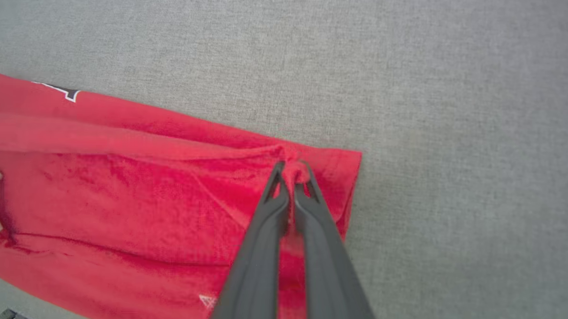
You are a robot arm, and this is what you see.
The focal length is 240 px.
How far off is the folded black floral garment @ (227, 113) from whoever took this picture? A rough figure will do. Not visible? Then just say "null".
null

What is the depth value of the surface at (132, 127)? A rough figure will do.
183 millimetres

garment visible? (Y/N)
Y

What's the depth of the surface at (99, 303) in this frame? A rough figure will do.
169 millimetres

